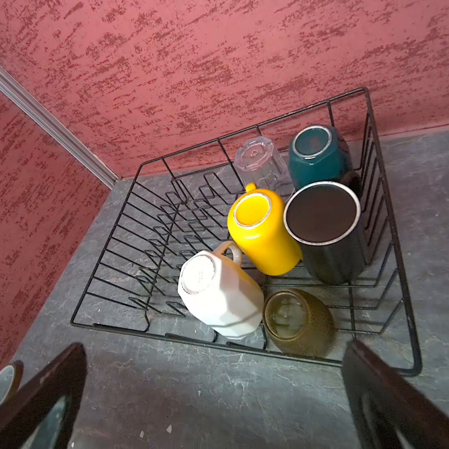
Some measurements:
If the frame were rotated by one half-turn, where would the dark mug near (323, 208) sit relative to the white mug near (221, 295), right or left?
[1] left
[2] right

[1]

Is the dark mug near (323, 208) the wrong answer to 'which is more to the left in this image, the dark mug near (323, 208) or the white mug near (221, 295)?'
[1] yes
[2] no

[1]

